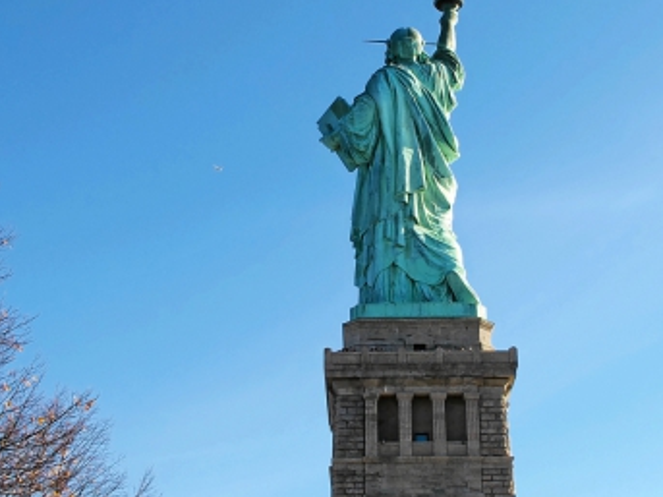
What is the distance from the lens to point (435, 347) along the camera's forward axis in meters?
42.0

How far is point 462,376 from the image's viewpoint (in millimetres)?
41084

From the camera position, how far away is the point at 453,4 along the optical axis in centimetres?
5103

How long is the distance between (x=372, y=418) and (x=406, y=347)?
2866 millimetres

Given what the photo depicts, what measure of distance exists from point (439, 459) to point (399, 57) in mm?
16189

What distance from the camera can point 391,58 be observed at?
48.5m

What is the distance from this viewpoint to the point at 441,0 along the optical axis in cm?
5111

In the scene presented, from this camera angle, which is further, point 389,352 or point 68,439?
point 389,352

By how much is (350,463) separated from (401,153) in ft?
39.0

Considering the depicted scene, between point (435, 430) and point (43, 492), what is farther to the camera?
point (435, 430)

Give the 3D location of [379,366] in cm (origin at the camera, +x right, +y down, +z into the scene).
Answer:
(159, 384, 4105)

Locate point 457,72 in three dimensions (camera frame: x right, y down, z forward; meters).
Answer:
(4.96, -6.92, 49.37)

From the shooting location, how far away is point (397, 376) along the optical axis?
4109 centimetres

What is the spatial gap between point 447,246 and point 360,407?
7405mm

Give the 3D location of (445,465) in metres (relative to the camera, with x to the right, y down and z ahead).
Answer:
(3.64, 6.88, 40.02)

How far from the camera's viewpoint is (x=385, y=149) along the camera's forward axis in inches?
1825

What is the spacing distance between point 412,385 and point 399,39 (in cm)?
1439

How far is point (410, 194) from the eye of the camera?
1790 inches

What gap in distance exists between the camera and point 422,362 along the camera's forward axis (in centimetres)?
4105

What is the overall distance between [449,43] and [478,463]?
18.2 meters

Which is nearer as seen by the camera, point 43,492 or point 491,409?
point 43,492
